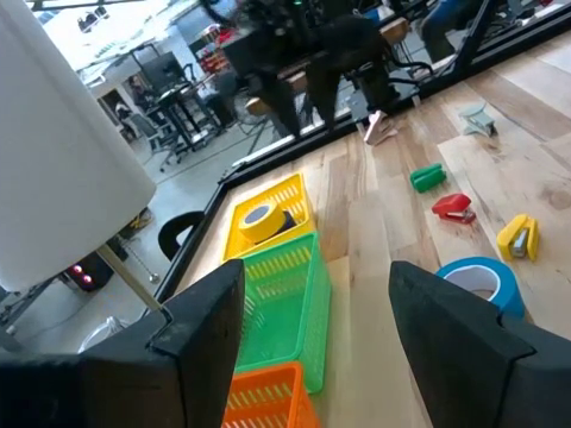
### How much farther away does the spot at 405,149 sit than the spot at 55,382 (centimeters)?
54 cm

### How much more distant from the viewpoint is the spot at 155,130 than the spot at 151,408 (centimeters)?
435 cm

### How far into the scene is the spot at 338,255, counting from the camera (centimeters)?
44 cm

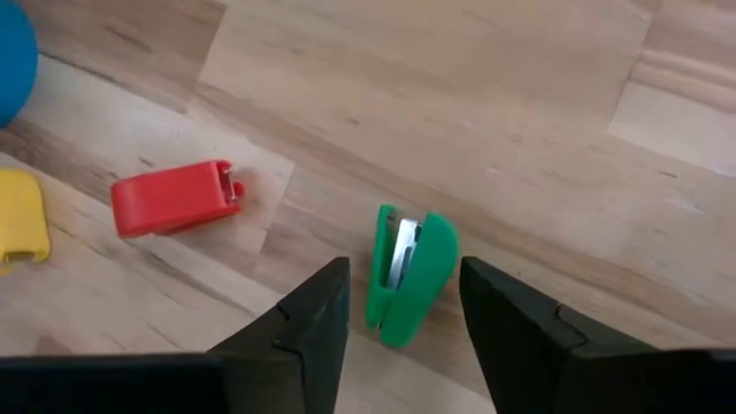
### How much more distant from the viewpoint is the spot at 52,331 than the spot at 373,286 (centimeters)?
4 cm

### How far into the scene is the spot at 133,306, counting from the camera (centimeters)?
14 cm

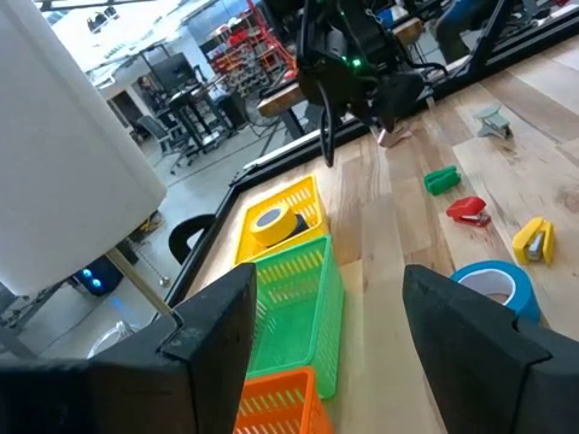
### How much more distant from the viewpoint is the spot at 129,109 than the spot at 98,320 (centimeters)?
146 cm

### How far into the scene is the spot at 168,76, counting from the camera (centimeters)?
435 cm

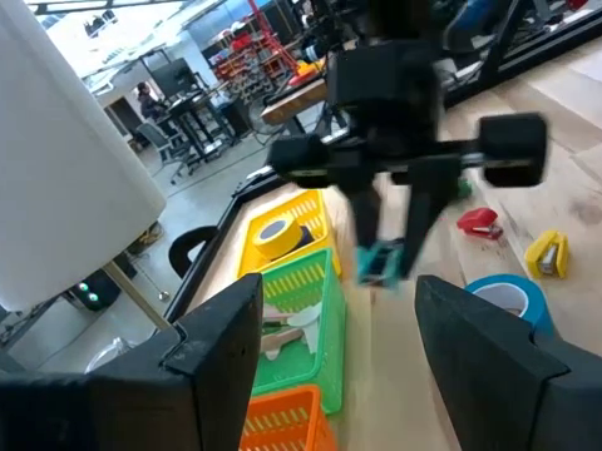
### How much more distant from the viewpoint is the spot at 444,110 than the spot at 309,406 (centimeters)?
44 cm

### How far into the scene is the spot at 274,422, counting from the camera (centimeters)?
27 cm

